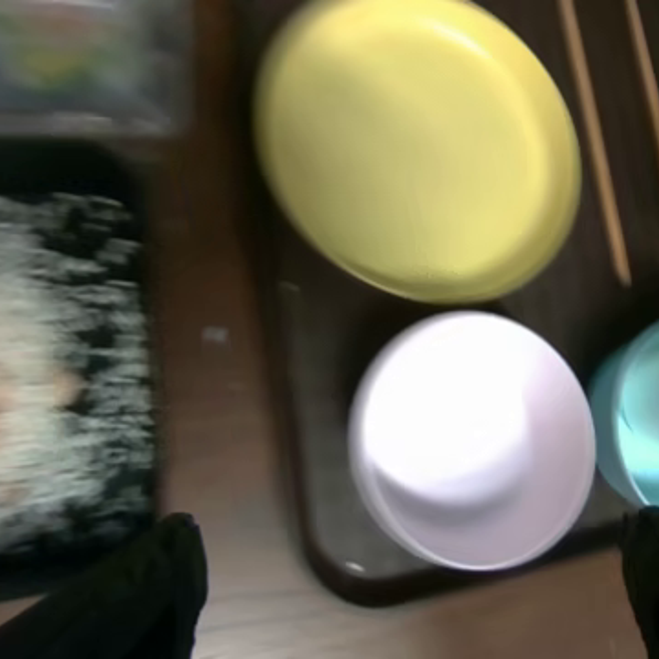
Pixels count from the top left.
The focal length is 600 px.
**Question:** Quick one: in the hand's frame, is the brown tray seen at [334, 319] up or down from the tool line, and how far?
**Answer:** Down: 62 mm

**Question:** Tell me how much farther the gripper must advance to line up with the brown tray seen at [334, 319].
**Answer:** 217 mm

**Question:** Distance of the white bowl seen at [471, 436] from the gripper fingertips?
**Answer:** 225 mm

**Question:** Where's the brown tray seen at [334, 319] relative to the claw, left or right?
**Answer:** Left

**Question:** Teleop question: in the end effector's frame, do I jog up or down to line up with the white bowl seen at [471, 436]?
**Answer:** Down

